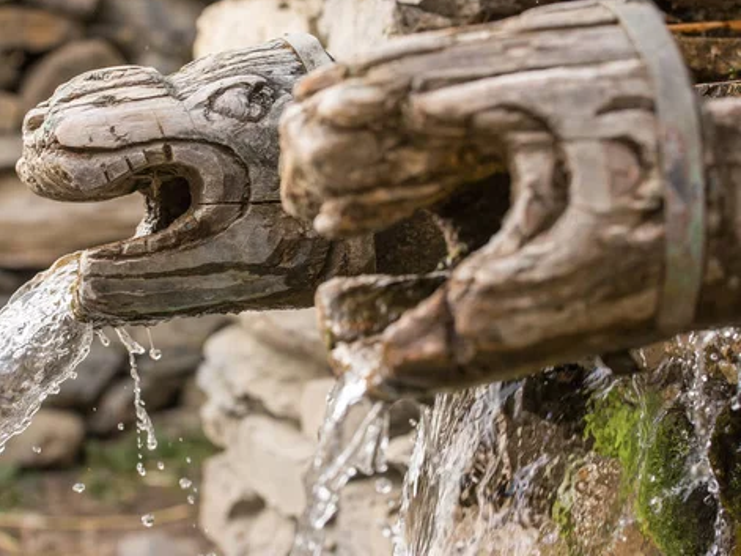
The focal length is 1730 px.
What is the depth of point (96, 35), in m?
3.242
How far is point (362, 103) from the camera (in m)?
1.131
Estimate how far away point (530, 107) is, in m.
1.111
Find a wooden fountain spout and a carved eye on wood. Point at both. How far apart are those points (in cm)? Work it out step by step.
Wooden fountain spout: pixel (188, 186), depth ≈ 148.3 cm
Carved eye on wood: pixel (243, 101), depth ≈ 140.3 cm
Difference across the image ≈ 8.2 cm
Depth difference = 148.3 − 140.3 = 8.0 cm
Distance = √(difference across the image² + depth difference²) = √(8.2² + 8.0²) = 11.5 cm
